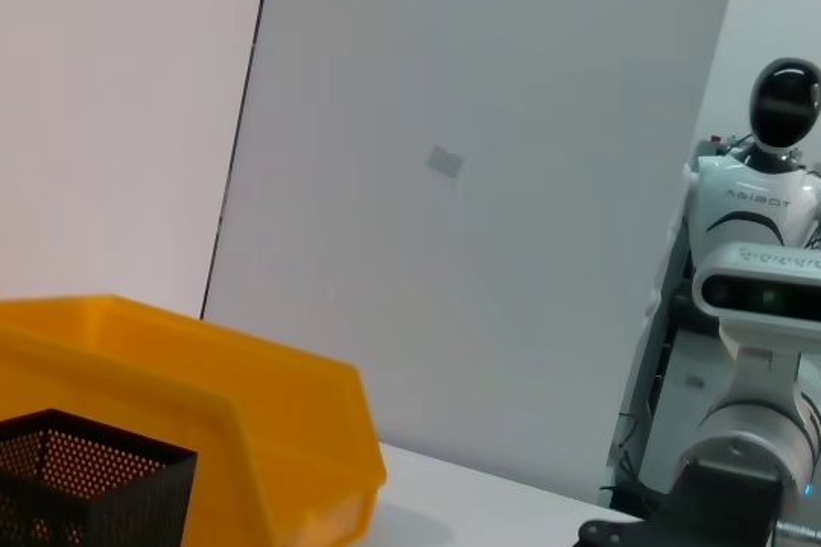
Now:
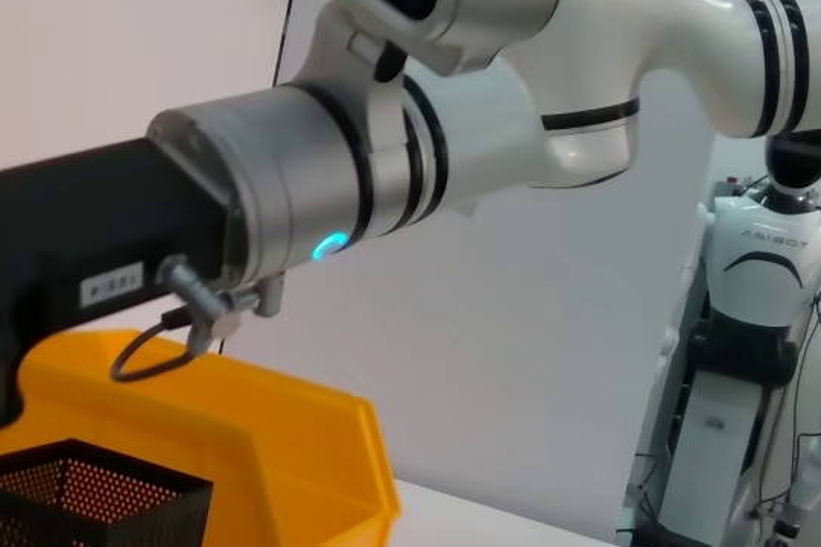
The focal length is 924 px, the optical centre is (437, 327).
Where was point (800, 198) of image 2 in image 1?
[783, 157]
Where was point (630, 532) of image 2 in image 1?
[610, 490]
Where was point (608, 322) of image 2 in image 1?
[593, 285]
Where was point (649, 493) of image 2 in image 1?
[630, 452]
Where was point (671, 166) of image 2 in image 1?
[656, 127]
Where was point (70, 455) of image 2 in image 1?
[50, 425]
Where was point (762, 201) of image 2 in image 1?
[745, 160]
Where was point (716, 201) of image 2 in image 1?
[700, 160]
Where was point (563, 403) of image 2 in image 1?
[547, 366]
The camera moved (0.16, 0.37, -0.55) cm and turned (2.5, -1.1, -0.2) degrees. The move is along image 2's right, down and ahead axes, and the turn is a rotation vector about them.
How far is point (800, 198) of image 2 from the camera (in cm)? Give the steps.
Same point in image 1: (783, 157)
Lens distortion: small
Corrected for the turn = (783, 157) rotated by (-2.5, 1.1, 0.2) degrees = (801, 199)
Parallax in x = 801 - 800 = 1 px, too small to triangulate
Depth ≈ 220.6 cm
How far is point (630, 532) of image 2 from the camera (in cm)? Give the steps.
Same point in image 1: (610, 490)
Lens distortion: small
Corrected for the turn = (610, 490) rotated by (-2.5, 1.1, 0.2) degrees = (629, 533)
Parallax in x = 629 - 630 = -1 px, too small to triangulate
Depth ≈ 254.3 cm
